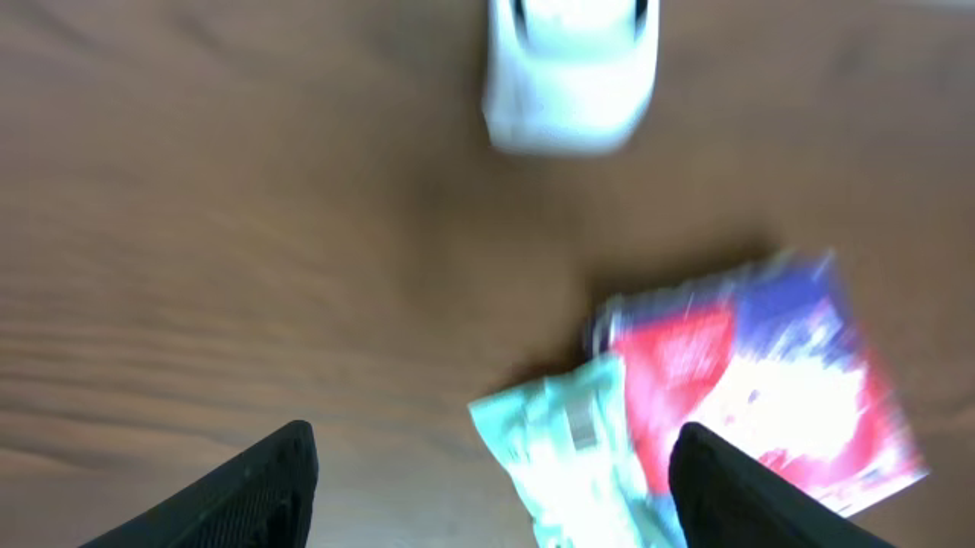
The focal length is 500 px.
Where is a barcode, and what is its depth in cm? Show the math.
Position in the image: (581, 408)
Endpoints: (577, 400), (585, 448)
Span in pixels = √((585 − 577)² + (448 − 400)²) = 49 px
Real span ≈ 2.2 cm
Distance = focal length × real span / span in pixels = 500 × 2.2 / 49 = 22.4 cm
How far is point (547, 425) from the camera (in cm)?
23.5
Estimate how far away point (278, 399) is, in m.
0.253
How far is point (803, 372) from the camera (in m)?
0.232
